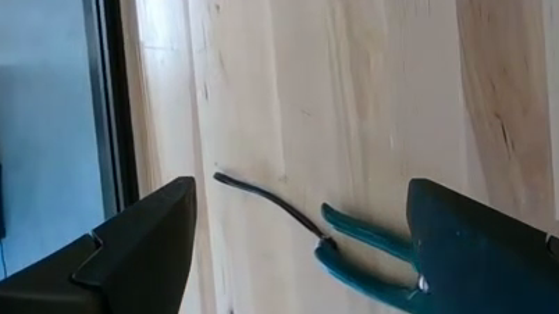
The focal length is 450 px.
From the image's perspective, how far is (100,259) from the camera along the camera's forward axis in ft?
0.224

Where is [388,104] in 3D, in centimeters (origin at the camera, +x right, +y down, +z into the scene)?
(7.3, -3.5, 30.3)

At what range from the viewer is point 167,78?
16.58 inches

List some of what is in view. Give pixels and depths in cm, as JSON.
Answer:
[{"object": "pruners", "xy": [367, 282], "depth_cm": 31.7}]

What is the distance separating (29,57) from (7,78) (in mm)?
284

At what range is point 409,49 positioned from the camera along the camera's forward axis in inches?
11.41

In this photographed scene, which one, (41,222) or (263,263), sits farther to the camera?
(41,222)

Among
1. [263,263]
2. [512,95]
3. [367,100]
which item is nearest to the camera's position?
[512,95]

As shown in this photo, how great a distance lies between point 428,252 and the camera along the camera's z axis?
0.098 meters

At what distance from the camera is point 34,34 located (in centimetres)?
225.3

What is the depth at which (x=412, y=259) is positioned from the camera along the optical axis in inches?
11.72

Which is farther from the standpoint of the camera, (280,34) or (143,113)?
(143,113)

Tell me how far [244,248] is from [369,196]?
0.129 metres

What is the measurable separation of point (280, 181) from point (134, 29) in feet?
0.731

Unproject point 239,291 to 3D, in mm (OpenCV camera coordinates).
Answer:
(-35, 117, 401)

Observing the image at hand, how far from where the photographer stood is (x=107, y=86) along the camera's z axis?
1.491 feet

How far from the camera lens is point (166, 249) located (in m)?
0.091

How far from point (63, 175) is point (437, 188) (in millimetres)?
2413
